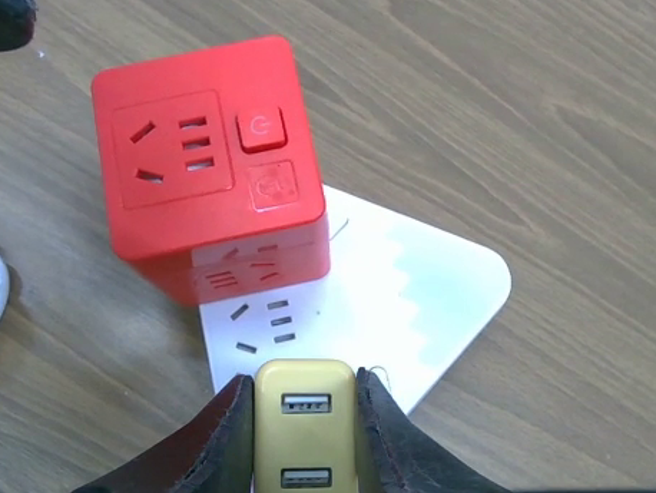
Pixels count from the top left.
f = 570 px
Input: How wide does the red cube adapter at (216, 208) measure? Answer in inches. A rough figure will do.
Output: 2 in
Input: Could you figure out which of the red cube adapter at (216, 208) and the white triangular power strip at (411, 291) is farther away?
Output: the white triangular power strip
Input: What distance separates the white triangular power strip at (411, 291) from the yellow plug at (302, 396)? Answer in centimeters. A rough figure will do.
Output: 8 cm
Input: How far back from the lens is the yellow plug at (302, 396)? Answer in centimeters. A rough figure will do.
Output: 14 cm
